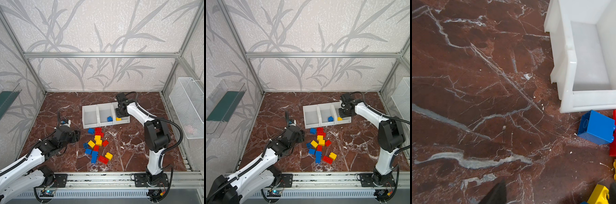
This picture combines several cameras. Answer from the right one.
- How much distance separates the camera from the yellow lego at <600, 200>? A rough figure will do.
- 17 cm
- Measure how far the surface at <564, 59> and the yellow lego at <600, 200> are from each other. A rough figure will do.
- 17 cm
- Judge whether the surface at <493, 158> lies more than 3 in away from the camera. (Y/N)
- Y
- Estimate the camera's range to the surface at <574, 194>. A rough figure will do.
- 19 cm
